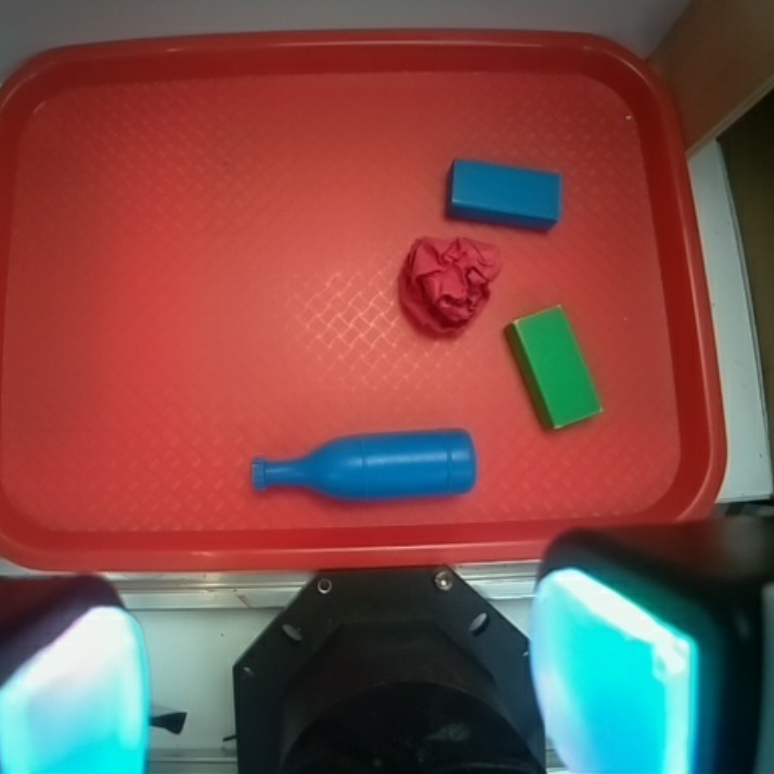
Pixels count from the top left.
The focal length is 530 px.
- the green block @ (555, 368) - width (m): 0.03
- range the green block @ (555, 368) to the red tray @ (339, 540) (m): 0.14
- the green block @ (555, 368) longest dimension (m): 0.06
